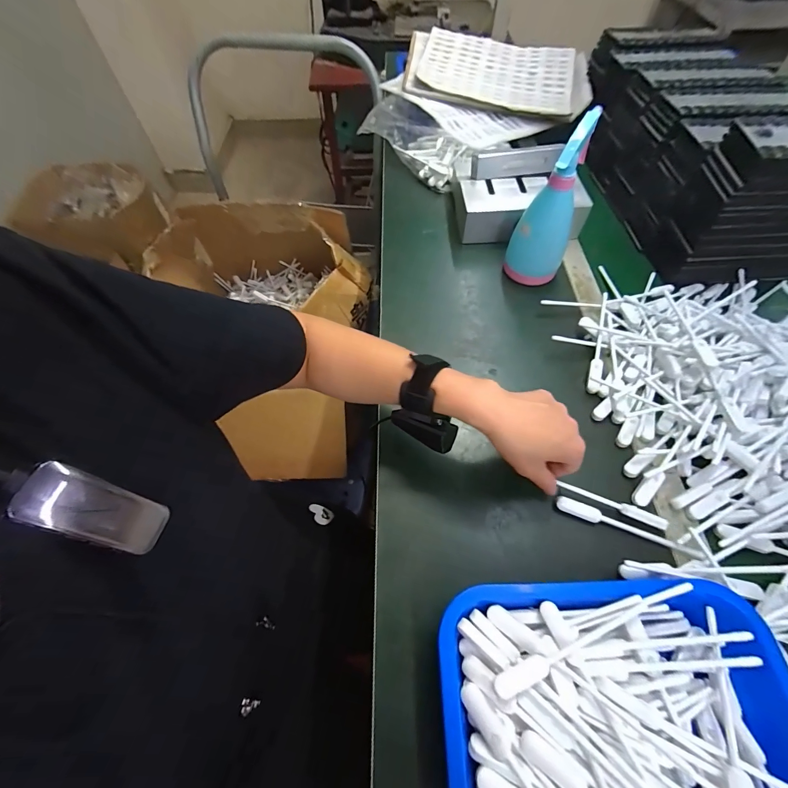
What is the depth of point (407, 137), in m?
0.684
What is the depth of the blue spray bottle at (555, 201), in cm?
48.8
